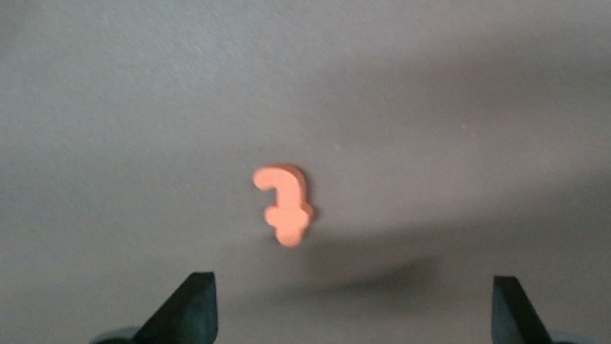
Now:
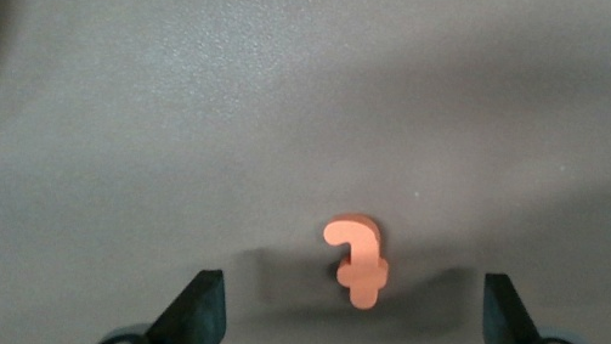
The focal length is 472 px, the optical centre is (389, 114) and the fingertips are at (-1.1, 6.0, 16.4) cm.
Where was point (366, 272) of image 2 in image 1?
[289, 214]
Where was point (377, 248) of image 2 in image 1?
[300, 193]
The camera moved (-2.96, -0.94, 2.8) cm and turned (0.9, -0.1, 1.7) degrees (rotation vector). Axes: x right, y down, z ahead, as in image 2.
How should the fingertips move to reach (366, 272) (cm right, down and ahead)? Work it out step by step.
Match in image 1: (289, 214)
Lens distortion: small
With the camera's turn undone = (289, 214) rotated by (-0.9, 0.1, -1.7) degrees = (293, 225)
Disparity in x = 293 − 366 = -73 px
Pixels from centre = 293 − 389 = -96 px
Depth = (focal length × move right − pixels from centre × move ahead) ÷ disparity = (472 × (-2.96) − (-96) × 2.8) ÷ (-73) = (-1397.12 − (-268.8)) ÷ (-73) = -1128.32 ÷ (-73) = 15.5 cm
Right of the camera = (x − centre x) × depth ÷ focal length = (366 − 389) × 15.5 ÷ 472 = -0.8 cm
Down from the camera = (y − centre y) × depth ÷ focal length = (272 − 114) × 15.5 ÷ 472 = 5.2 cm
Offset = (right, down, depth) − fingertips = (-0.8, 5.2, 15.5) − (-1.1, 6.0, 16.4) = (0.3, -0.8, -0.9) cm
Between the fingers? yes
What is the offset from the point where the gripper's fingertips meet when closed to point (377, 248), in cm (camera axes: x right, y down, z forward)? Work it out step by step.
Match in image 1: (300, 193)
Lens distortion: small
With the camera's turn undone = (300, 193) rotated by (-0.9, 0.1, -1.7) degrees = (303, 203)
Disparity in x = 303 − 377 = -74 px
Pixels from centre = 303 − 389 = -86 px
Depth = (focal length × move right − pixels from centre × move ahead) ÷ disparity = (472 × (-2.96) − (-86) × 2.8) ÷ (-74) = (-1397.12 − (-240.8)) ÷ (-74) = -1156.32 ÷ (-74) = 15.6 cm
Right of the camera = (x − centre x) × depth ÷ focal length = (377 − 389) × 15.6 ÷ 472 = -0.4 cm
Down from the camera = (y − centre y) × depth ÷ focal length = (248 − 114) × 15.6 ÷ 472 = 4.4 cm
Offset = (right, down, depth) − fingertips = (-0.4, 4.4, 15.6) − (-1.1, 6.0, 16.4) = (0.7, -1.6, -0.8) cm
Between the fingers? maybe
